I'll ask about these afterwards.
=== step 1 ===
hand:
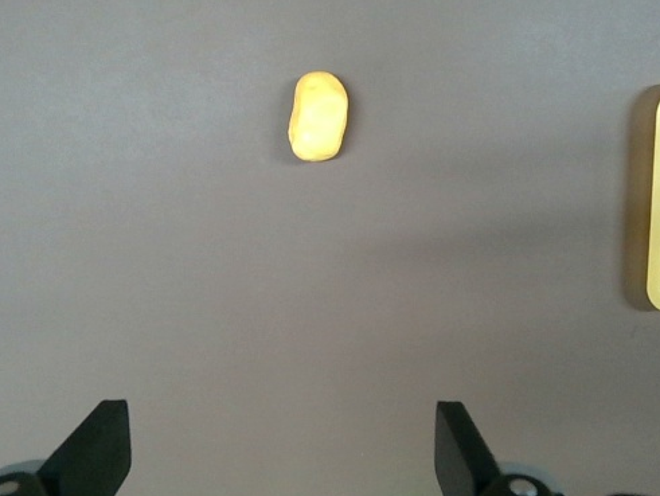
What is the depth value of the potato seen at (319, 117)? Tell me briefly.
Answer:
Roughly 520 mm from the viewpoint.
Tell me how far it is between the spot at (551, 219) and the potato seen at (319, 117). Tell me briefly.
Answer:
Around 293 mm.
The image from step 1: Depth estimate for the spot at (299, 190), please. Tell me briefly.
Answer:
It's about 592 mm away.
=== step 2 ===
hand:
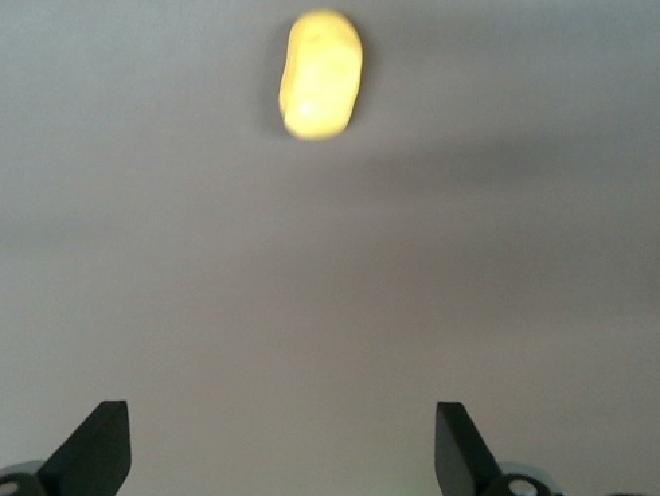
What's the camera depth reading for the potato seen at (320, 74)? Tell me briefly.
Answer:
That's 361 mm.
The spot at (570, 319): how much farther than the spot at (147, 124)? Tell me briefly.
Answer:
I'd say 81 mm.
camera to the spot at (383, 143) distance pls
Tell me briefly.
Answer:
I'd say 439 mm.
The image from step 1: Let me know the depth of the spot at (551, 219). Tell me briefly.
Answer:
It's about 599 mm away.
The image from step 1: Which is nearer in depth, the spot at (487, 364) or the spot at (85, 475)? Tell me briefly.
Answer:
The closer one is the spot at (85, 475).
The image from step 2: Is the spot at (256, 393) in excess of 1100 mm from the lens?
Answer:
No.
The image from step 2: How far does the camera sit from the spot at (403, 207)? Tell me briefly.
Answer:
It's roughly 461 mm from the lens.
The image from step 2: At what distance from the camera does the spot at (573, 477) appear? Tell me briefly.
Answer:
Estimated at 583 mm.
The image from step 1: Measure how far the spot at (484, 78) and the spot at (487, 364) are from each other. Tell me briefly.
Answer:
333 mm
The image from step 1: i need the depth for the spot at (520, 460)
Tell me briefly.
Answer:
659 mm.
